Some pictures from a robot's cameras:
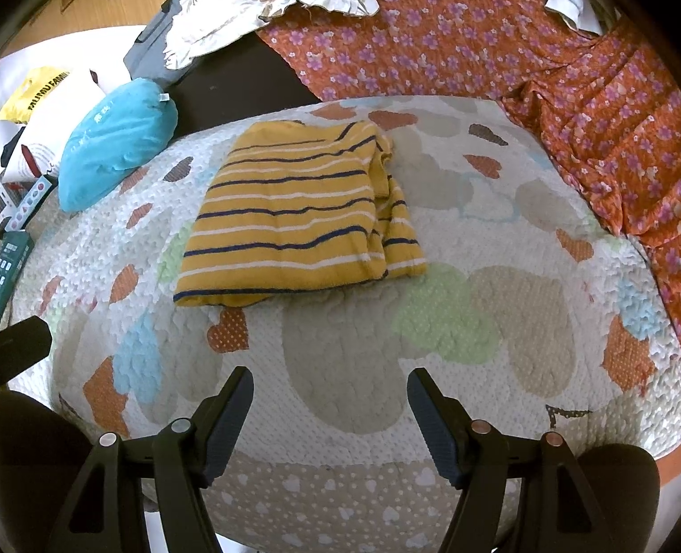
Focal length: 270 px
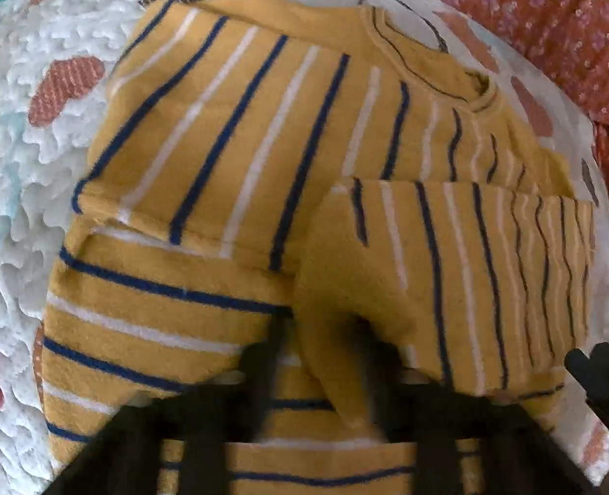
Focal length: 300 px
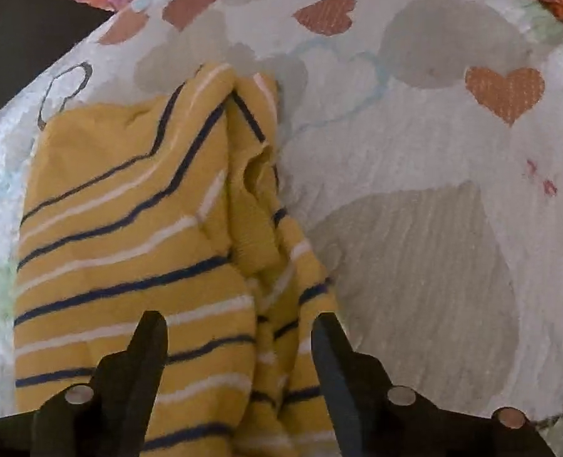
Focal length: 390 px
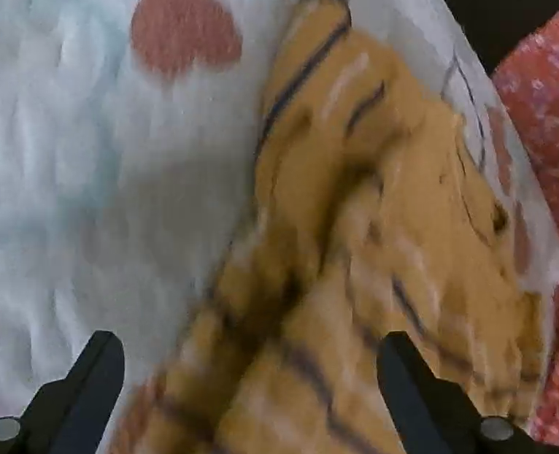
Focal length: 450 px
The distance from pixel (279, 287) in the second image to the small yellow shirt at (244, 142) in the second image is 3 in.
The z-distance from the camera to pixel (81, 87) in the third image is 16 in.
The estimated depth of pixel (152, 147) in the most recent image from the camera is 6 in.
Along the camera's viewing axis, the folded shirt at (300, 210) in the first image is 9 in out.
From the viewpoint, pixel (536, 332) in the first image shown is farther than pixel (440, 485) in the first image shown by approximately 2 in.
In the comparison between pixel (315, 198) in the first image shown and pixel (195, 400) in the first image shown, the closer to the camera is pixel (195, 400) in the first image shown.
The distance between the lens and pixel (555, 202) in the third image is 7 in.
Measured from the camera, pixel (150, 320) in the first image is 9 in away.
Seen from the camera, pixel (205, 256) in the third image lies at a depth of 7 in.
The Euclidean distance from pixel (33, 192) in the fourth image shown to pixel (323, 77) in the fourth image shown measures 6 in.
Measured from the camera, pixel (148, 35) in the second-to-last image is 16 in away.
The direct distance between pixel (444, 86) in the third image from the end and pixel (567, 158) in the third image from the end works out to 10 in.
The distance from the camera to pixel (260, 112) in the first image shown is 22 in.
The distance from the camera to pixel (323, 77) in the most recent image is 8 in.
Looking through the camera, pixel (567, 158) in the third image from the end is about 11 in away.
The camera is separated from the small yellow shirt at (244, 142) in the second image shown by 5 in.
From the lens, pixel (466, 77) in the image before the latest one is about 9 in away.
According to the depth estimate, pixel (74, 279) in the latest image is 5 in from the camera.
